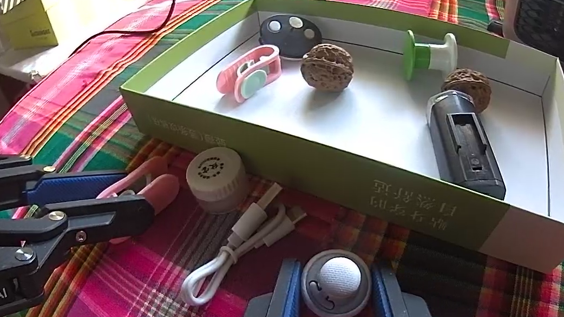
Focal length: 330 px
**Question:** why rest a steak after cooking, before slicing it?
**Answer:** so it keeps more juice

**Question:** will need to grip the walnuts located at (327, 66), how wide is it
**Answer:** 0.031m

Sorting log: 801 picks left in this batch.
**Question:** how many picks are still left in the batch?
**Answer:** 801 picks

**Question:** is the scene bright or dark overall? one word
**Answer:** Bright

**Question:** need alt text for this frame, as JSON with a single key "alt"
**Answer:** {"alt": "Robot grippers beside an open box of small items on a plaid cloth"}

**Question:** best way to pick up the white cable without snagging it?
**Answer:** grip the bundled middle, lift slowly

